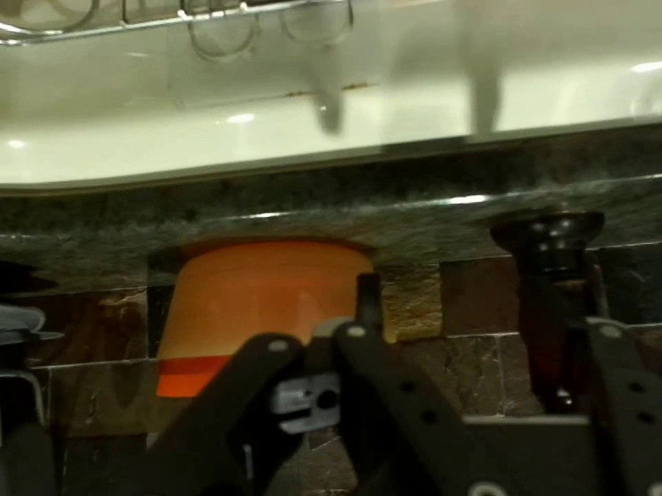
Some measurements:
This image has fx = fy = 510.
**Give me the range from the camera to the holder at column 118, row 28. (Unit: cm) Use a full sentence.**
The depth of the holder at column 118, row 28 is 19.3 centimetres.

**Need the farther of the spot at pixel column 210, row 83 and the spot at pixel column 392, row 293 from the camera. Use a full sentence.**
Of the spot at pixel column 210, row 83 and the spot at pixel column 392, row 293, the one with the larger depth is the spot at pixel column 392, row 293.

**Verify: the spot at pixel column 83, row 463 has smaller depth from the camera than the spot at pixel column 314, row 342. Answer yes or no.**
No

